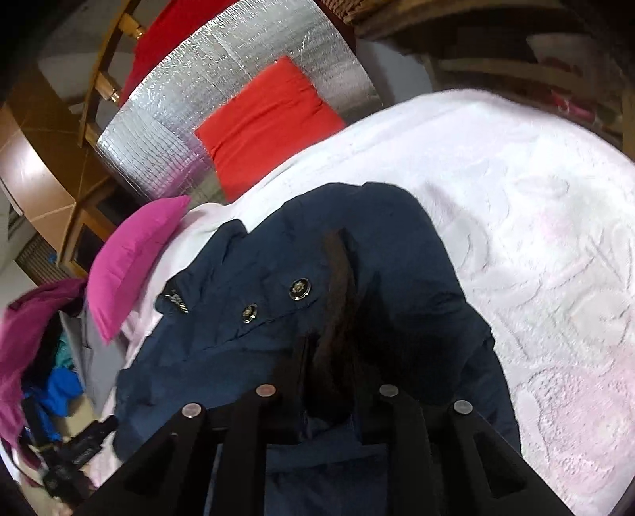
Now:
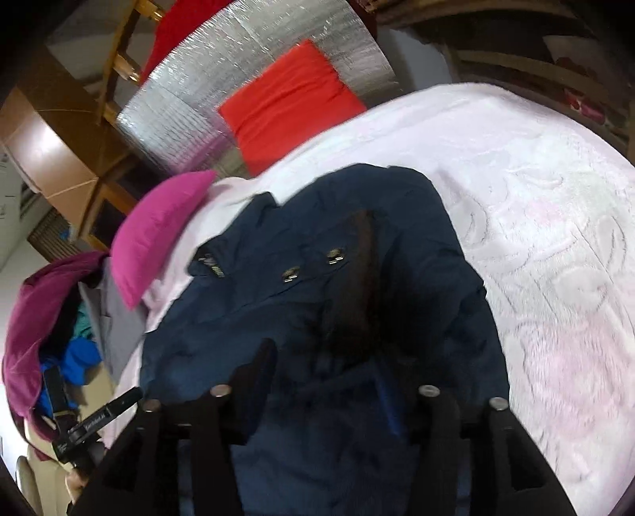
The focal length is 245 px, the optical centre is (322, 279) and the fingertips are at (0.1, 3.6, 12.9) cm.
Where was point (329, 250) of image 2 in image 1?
[293, 282]
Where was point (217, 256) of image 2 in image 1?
[182, 293]
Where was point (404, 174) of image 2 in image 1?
[382, 191]
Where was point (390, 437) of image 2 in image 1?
out of view
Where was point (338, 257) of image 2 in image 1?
[305, 291]
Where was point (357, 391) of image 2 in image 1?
[332, 467]
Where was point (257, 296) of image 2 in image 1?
[218, 339]
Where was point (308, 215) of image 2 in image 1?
[274, 244]
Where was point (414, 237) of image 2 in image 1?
[400, 267]
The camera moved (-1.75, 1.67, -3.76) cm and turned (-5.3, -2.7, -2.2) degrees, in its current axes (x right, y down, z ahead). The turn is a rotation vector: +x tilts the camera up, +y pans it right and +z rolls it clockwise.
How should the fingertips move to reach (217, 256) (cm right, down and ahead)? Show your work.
In image 1: (182, 293)
Lens distortion: too large to triangulate
Depth ≈ 33.0 cm
Right of the camera ≈ -15.2 cm
Down from the camera ≈ -3.3 cm
From the fingertips = (right, down, depth) - fingertips = (-15.2, -3.3, 33.0) - (0.1, 3.6, 12.9) = (-15.3, -6.9, 20.1) cm
Between the fingers? no
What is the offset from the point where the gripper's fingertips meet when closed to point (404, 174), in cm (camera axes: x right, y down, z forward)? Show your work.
In image 1: (382, 191)
Lens distortion: too large to triangulate
Depth ≈ 19.9 cm
Right of the camera ≈ 7.5 cm
Down from the camera ≈ -9.6 cm
From the fingertips = (right, down, depth) - fingertips = (7.5, -9.6, 19.9) - (0.1, 3.6, 12.9) = (7.4, -13.2, 7.0) cm
Between the fingers? no
